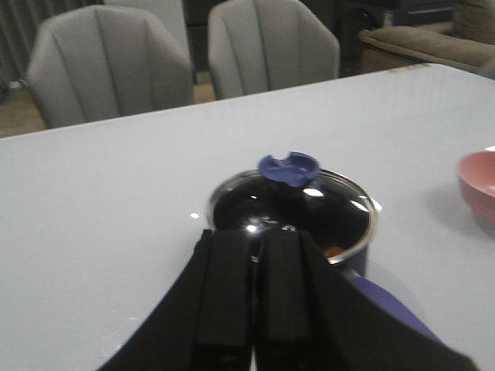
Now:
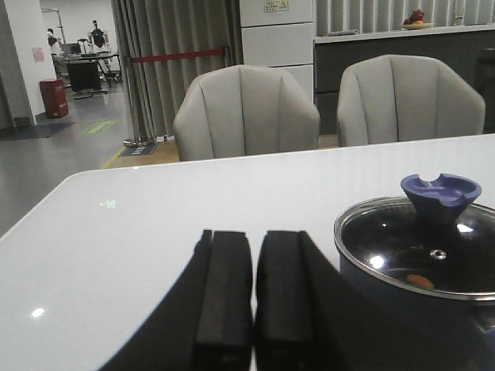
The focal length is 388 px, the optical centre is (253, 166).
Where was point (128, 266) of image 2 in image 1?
out of view
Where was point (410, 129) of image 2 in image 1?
[278, 70]
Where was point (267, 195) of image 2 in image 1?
[144, 164]
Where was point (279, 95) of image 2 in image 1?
[145, 41]
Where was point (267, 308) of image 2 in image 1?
on the gripper
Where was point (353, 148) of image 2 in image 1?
[222, 102]
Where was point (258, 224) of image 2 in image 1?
[137, 199]
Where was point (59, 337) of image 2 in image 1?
out of view
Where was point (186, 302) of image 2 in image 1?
on the gripper
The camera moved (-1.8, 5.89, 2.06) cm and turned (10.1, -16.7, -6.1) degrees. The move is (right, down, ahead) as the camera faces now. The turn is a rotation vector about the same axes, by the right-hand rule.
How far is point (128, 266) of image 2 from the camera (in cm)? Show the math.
In image 1: out of view, so can't triangulate
Depth by eye: about 49.6 cm
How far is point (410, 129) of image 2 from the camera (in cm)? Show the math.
In image 1: (278, 70)
Lens distortion: small
Corrected for the turn = (278, 70) rotated by (-10.1, 16.7, 6.1) degrees = (402, 146)
Disparity in y = 146 - 129 = 17 px
Pixels from centre = 146 - 166 = -20 px
Depth = (focal length * move down - pixels from centre * move ahead) / disparity = (388 * 5.89 - (-20) * 2.06) / 17 = (2285.32 - (-41.2)) / 17 = 2326.52 / 17 = 136.9 cm
